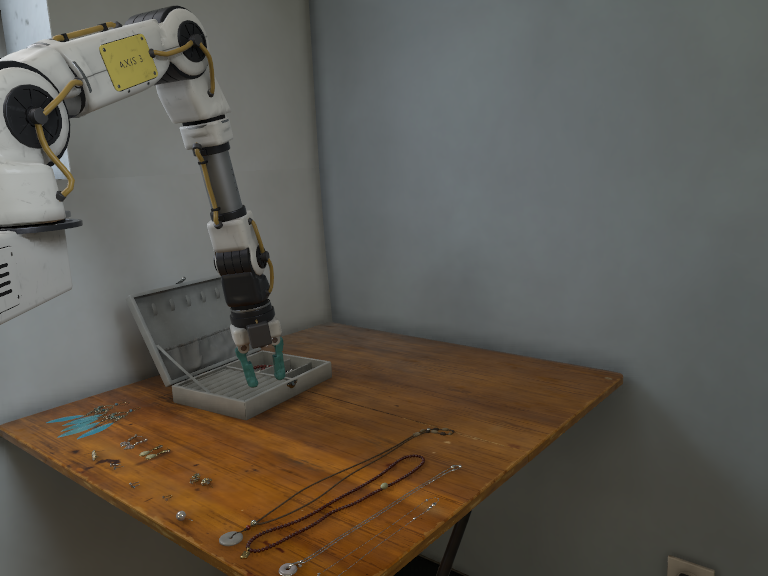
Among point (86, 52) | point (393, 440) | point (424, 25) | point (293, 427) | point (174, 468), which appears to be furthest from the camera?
point (424, 25)

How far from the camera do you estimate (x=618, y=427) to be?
4.167 feet

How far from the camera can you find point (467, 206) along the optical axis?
55.18 inches

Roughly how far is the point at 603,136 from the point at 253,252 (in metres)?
0.692

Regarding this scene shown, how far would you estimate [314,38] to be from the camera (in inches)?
62.94

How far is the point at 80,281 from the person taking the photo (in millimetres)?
1207

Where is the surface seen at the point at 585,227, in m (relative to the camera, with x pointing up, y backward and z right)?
(0.119, -1.239, 0.395)

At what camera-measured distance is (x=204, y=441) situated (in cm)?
100.0

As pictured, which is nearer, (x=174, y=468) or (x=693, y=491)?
(x=174, y=468)

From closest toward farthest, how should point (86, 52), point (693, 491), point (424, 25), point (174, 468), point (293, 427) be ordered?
point (86, 52)
point (174, 468)
point (293, 427)
point (693, 491)
point (424, 25)

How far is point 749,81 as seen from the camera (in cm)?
102.3

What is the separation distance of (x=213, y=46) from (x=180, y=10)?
0.625 meters

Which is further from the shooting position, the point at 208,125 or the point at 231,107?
the point at 231,107

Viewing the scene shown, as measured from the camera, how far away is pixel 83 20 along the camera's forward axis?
3.842ft

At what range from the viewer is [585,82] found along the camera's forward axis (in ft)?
3.902

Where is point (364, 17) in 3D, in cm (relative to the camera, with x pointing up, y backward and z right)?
(63.6, -148.8, -4.6)

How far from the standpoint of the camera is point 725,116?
105.3cm

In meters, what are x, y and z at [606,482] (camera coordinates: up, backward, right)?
(-0.402, -1.308, 0.460)

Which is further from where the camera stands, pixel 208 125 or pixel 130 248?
pixel 130 248

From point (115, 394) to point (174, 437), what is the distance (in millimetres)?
281

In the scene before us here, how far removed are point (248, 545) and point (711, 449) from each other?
0.879 m

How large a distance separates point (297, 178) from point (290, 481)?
93.2cm

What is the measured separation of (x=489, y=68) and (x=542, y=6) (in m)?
0.154
